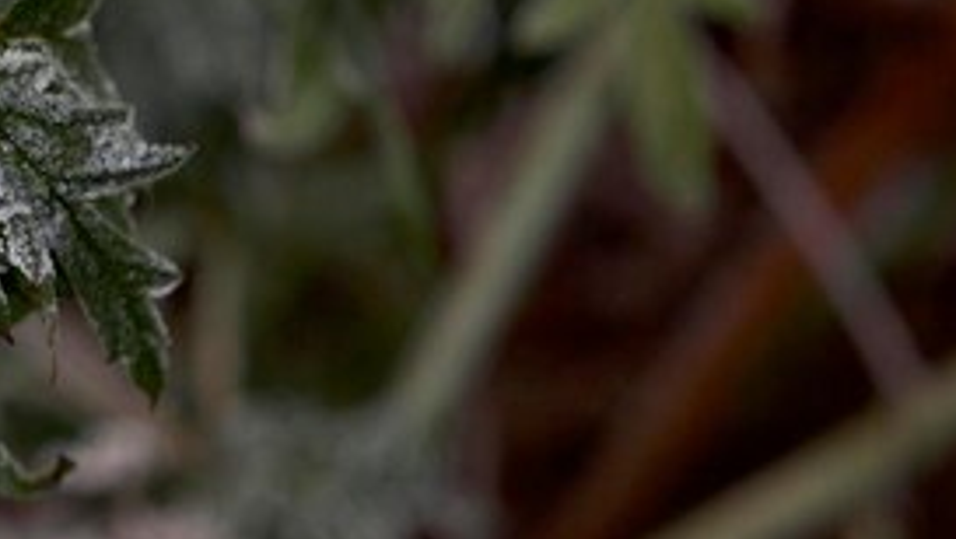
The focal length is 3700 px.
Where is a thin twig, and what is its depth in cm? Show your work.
Location: (817, 232)
Opposite edges: (716, 71), (912, 383)
Size in pixels = sqrt((912 - 716)^2 + (383 - 71)^2) = 368 px
Physical size ≈ 6.5 cm
Distance = focal length * physical size / size in pixels = 3700 * 6.5 / 368 = 65.4 cm
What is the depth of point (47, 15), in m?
0.331
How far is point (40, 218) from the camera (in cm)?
31.7
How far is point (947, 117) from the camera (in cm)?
72.2
